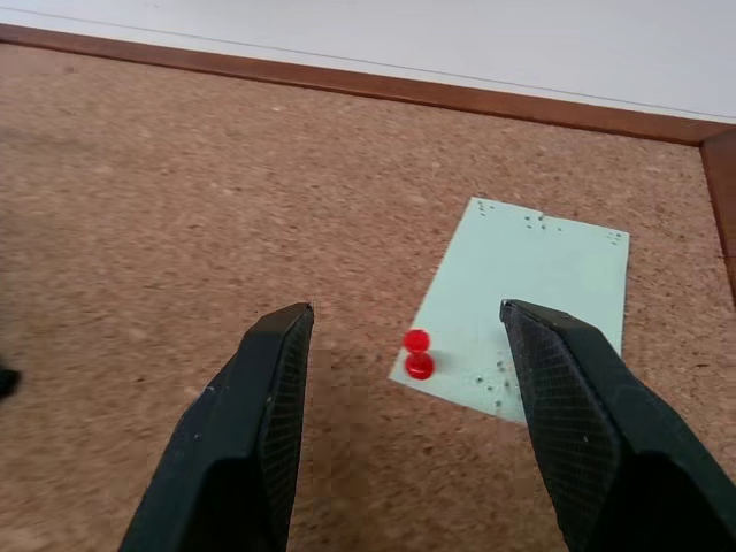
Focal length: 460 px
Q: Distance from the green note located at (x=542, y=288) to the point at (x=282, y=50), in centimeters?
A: 22.1 centimetres
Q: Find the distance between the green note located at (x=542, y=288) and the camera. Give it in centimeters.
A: 12.9 centimetres
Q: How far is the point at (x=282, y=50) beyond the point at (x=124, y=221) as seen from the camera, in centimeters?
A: 11.7 centimetres
